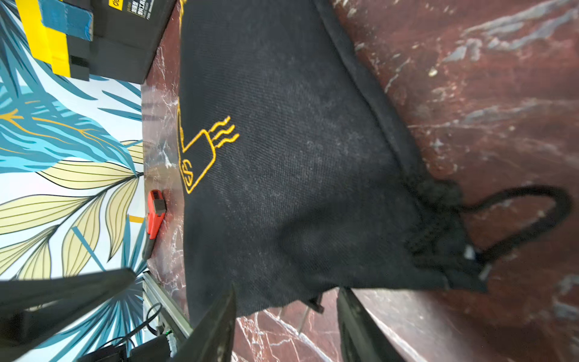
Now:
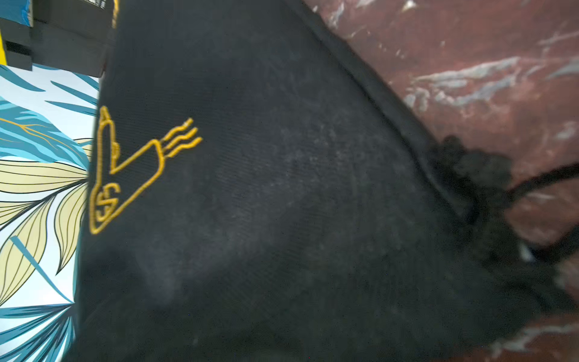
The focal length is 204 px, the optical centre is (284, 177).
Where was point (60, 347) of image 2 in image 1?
[111, 328]
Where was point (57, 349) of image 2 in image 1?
[108, 329]
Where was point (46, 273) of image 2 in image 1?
[100, 260]
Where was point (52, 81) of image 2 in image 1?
[102, 91]
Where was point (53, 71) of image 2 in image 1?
[104, 81]
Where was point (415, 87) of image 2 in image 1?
[465, 42]
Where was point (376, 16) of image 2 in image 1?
out of view
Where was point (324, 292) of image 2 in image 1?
moved
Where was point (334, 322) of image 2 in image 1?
moved
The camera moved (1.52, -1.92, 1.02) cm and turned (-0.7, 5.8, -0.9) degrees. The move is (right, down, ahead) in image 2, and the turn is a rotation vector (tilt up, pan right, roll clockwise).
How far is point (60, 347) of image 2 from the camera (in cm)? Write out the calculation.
Match in image 1: (111, 328)
Lens distortion: small, but non-square pixels can throw off triangulation
Estimated depth ≈ 49.3 cm
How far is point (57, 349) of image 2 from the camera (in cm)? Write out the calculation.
Match in image 1: (108, 329)
Lens distortion: small, but non-square pixels can throw off triangulation
Estimated depth ≈ 48.8 cm
